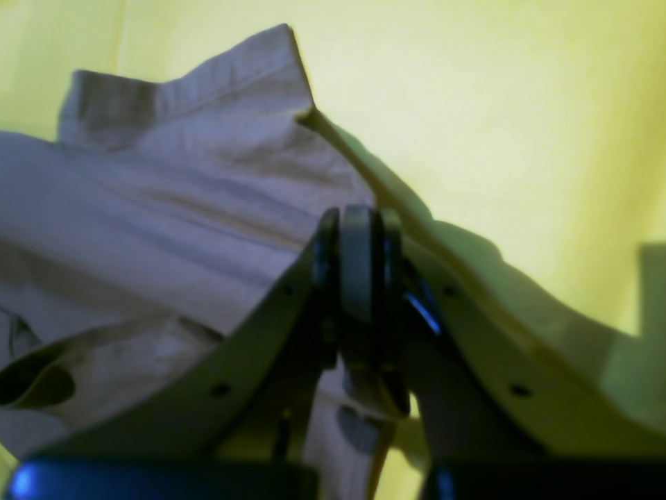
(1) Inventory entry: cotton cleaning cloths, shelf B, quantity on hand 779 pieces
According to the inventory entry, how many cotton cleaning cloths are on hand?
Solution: 779 pieces
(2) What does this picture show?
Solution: A dark gripper reaches down to a crumpled greyish-purple cloth lying on a yellow surface.
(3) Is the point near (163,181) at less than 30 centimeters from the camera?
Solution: Yes.
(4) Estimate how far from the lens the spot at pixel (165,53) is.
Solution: Approximately 19.3 centimeters.
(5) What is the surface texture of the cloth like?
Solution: Wrinkled, with soft folds
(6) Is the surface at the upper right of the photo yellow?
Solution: Yes, it's yellow
